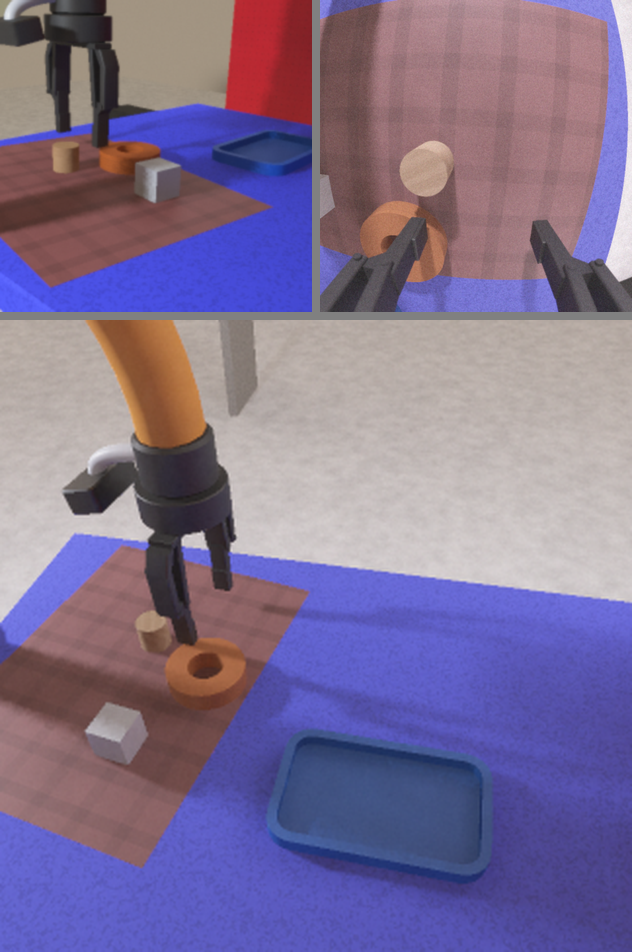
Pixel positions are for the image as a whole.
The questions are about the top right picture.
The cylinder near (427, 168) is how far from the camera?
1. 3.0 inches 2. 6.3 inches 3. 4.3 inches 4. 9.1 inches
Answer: 3
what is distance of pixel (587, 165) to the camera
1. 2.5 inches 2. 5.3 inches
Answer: 2
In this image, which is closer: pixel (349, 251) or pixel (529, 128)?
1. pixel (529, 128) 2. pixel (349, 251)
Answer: 1
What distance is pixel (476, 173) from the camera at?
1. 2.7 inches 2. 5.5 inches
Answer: 2
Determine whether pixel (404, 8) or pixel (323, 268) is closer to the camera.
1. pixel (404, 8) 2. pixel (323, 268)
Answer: 1
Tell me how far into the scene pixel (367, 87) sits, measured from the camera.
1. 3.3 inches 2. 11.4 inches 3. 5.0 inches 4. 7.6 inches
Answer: 3
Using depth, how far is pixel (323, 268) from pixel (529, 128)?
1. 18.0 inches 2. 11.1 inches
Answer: 2
